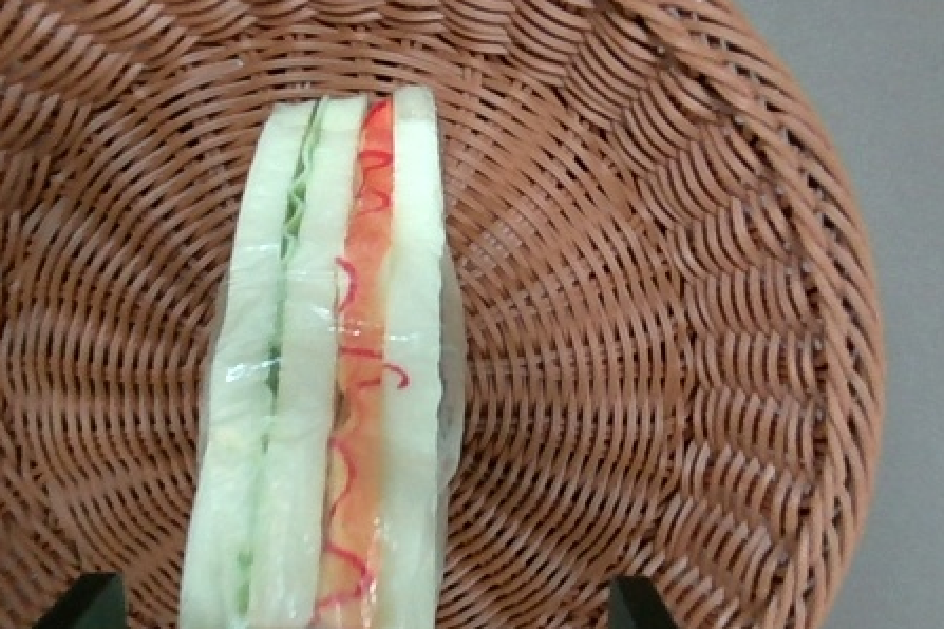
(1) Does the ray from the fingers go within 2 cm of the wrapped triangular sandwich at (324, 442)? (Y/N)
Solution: N
